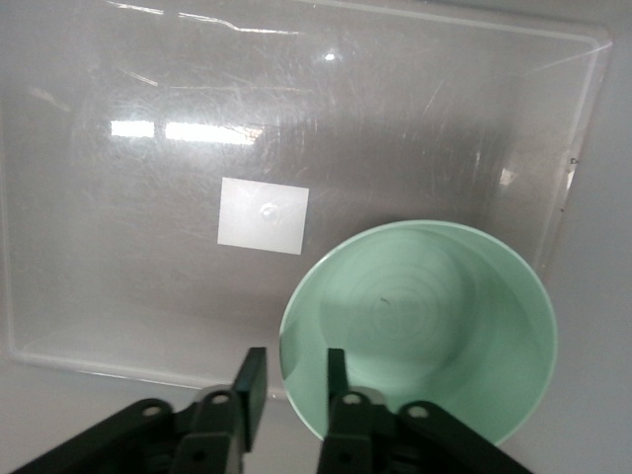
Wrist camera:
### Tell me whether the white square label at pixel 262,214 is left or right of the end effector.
left

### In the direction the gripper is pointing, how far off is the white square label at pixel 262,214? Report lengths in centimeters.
4

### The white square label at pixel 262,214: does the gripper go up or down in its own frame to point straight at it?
up

